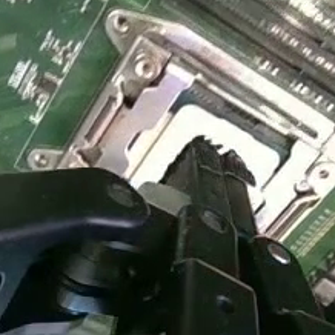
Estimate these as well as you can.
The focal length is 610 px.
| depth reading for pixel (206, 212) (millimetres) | 124 |
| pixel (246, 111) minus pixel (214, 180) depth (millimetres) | 54 |
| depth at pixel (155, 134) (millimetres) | 198 |
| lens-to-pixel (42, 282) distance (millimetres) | 104 |
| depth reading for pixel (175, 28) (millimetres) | 187 |
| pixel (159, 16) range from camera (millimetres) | 186 |
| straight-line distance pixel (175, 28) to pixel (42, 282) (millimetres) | 106 |
